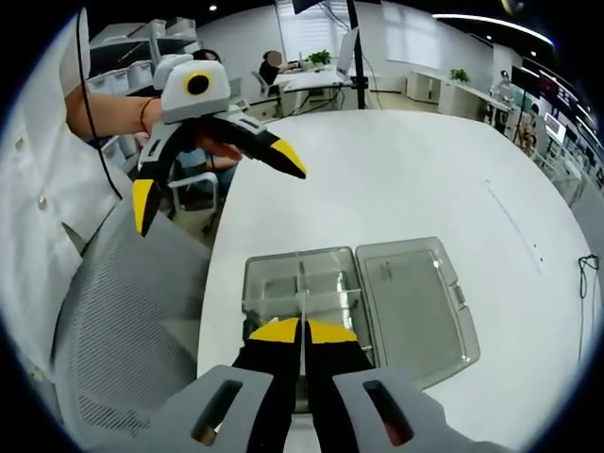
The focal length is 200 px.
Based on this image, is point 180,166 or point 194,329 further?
point 180,166

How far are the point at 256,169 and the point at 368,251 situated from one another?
0.317 m

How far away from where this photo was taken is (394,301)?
7.03 inches

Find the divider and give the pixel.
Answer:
(302, 293)

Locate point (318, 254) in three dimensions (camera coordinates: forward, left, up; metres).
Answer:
(0.208, -0.016, -0.024)

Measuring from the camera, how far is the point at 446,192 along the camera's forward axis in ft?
0.983

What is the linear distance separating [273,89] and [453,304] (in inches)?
135.02

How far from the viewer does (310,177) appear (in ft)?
1.215

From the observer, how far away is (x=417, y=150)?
0.403 m

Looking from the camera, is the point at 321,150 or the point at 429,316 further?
the point at 321,150

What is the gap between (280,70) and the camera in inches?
94.57

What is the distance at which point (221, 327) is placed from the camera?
8.15 inches

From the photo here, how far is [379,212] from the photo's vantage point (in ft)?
0.951

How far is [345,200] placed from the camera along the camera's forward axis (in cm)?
31.6

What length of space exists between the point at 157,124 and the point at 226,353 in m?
0.271

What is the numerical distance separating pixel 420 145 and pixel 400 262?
1.275 feet

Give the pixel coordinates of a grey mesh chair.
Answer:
(124, 322)

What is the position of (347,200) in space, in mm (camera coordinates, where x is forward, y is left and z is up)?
(316, -73, 50)

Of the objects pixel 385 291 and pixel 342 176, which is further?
pixel 342 176
